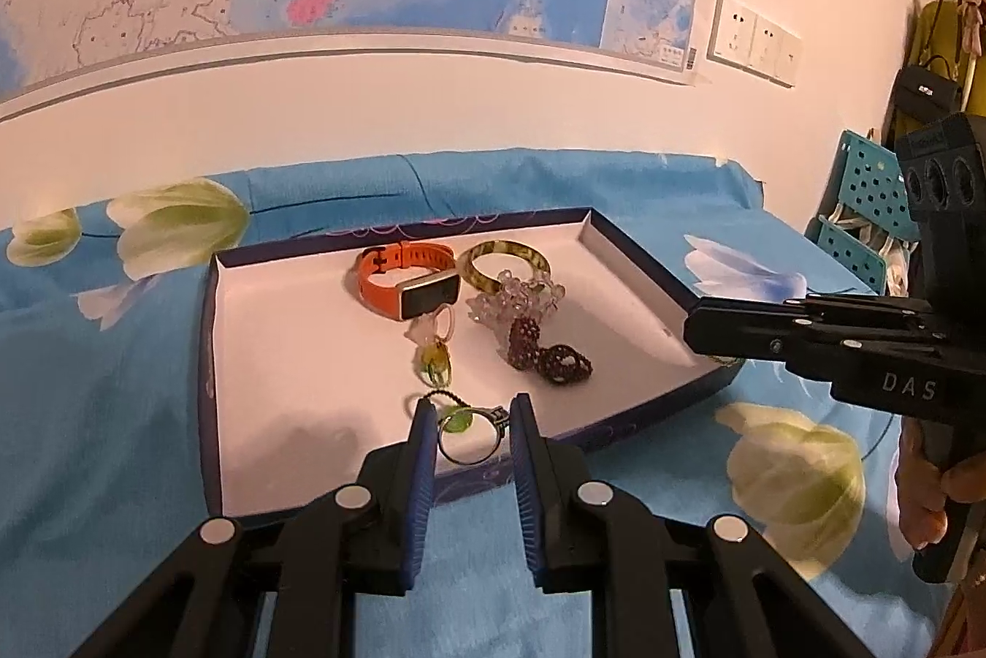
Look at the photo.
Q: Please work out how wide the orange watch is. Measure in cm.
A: 6.1
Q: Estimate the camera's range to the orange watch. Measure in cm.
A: 26.3
